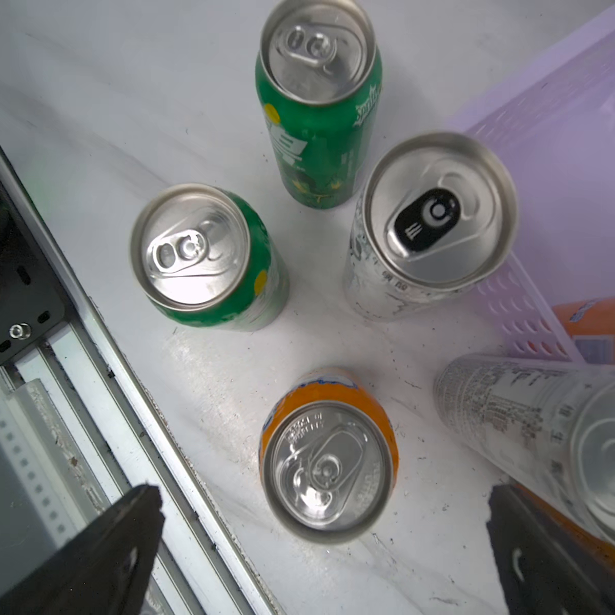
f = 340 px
How far is the orange can located at (329, 459) from the end of the gripper fingers? (Unit: inches) Reply in plain English. -> Distance is 1.9 inches.
Give the vertical distance between the gripper's pointing direction and the slim silver-white can located at (435, 210) in the hand-mounted camera view. (Unit: inches) Reply in plain English. -> Looks like 2.5 inches up.
Tell me whether the slim silver-white can located at (435, 210) is left or right of the end effector. Reply in plain English. -> Right.
What's the remaining forward stroke to the slim silver-white can located at (435, 210)? (Unit: inches) Reply in plain English. -> Around 2.4 inches to go.
